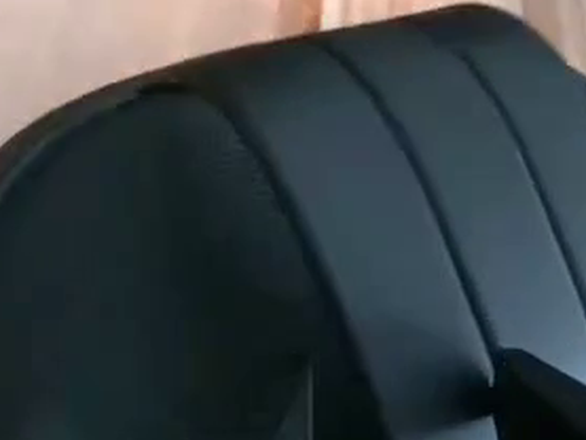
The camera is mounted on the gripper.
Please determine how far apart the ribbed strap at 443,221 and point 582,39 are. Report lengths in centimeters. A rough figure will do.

30cm

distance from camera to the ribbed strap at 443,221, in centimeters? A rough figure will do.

11cm

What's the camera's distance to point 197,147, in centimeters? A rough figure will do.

10cm

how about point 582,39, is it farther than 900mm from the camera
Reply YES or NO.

NO

